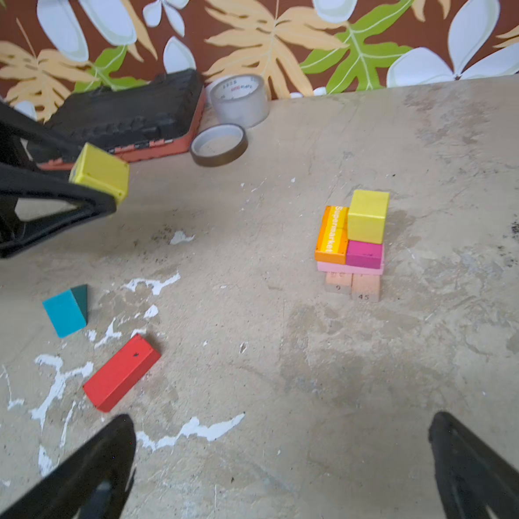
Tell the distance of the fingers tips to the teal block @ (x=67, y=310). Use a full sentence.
The teal block @ (x=67, y=310) is located 30.8 cm from the end effector's fingertips.

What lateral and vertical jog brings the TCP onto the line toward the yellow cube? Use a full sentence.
Getting the TCP in line with the yellow cube takes 7.3 cm right and 1.1 cm up.

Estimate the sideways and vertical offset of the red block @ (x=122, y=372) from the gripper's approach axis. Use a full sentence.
The alignment correction needed for the red block @ (x=122, y=372) in the gripper frame is 13.6 cm left and 11.0 cm down.

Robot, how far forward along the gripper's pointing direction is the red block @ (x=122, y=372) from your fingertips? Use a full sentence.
The fingertips would draw even with the red block @ (x=122, y=372) after a forward move of 13.1 cm.

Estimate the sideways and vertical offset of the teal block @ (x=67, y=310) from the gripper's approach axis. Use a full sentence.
The in-plane displacement from the gripper axis to the teal block @ (x=67, y=310) amounts to 21.9 cm left and 9.3 cm down.

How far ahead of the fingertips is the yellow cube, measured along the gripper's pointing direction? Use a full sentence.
Only counting the approach direction, the yellow cube is forward of the fingertip plane by 16.5 cm.

